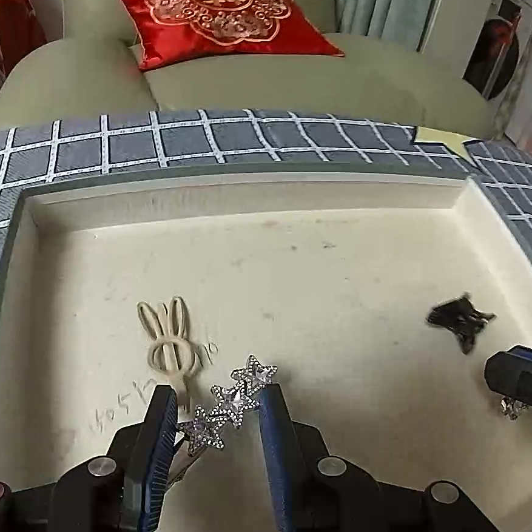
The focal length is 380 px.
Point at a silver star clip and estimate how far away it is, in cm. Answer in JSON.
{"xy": [232, 400], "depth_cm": 13.4}
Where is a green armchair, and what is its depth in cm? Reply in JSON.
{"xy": [33, 96], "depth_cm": 41.7}
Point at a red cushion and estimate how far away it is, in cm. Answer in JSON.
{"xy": [229, 6], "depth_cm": 58.8}
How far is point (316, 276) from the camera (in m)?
0.188
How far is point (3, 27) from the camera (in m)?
0.694
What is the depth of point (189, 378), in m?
0.152
